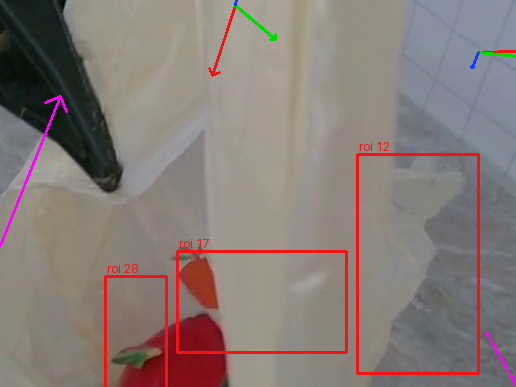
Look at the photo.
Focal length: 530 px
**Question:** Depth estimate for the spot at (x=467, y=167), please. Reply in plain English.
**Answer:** By my estimate, the spot at (x=467, y=167) is 25.3 inches from the camera.

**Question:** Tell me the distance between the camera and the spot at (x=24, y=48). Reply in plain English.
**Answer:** From the lens, the spot at (x=24, y=48) is about 6.1 inches away.

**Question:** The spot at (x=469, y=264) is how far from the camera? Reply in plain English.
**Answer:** The depth of the spot at (x=469, y=264) is 20.7 inches.

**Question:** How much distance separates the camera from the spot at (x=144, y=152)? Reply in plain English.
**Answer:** By my estimate, the spot at (x=144, y=152) is 6.1 inches from the camera.

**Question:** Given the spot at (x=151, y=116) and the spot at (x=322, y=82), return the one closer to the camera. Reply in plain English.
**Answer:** Measured from the camera, the closer of the spot at (x=151, y=116) and the spot at (x=322, y=82) is the spot at (x=322, y=82).

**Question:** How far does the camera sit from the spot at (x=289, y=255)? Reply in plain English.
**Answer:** The camera is separated from the spot at (x=289, y=255) by 2.4 inches.

